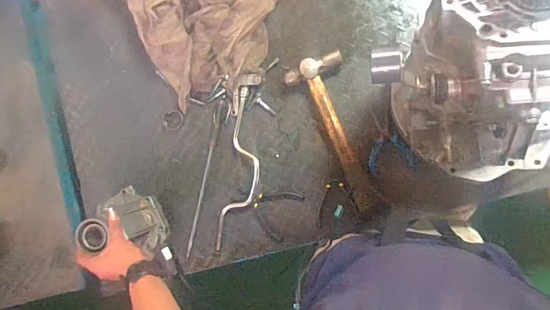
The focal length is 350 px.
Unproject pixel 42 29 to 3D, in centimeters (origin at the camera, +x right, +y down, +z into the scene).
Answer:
(-58.6, -31.5, 88.6)

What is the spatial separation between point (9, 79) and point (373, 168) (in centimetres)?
90.1

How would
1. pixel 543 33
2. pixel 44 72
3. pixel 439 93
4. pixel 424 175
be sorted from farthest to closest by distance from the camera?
pixel 44 72
pixel 424 175
pixel 439 93
pixel 543 33

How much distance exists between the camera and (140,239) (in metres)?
0.765

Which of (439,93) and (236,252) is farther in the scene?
(236,252)

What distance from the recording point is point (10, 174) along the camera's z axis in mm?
885

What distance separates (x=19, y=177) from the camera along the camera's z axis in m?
0.889

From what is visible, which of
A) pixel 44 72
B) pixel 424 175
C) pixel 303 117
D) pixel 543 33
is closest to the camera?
pixel 543 33

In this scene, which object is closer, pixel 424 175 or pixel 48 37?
pixel 424 175

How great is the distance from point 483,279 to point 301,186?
0.448 metres

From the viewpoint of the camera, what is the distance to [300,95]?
0.798 metres

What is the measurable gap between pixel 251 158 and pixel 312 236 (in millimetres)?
222

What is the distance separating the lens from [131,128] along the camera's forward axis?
856 mm

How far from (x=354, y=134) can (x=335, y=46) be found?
8.40 inches

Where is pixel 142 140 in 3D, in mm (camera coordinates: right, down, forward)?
(-323, -36, 855)

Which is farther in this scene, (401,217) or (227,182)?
(227,182)

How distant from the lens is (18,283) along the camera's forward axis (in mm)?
839

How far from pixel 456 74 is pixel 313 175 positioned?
1.245ft

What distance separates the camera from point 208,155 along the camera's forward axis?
2.739ft

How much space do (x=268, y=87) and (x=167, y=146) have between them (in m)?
0.281

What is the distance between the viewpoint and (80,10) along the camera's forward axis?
84.1 cm

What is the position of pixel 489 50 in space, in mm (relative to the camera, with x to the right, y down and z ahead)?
(255, -124, 418)

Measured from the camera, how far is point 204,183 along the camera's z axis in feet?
2.745
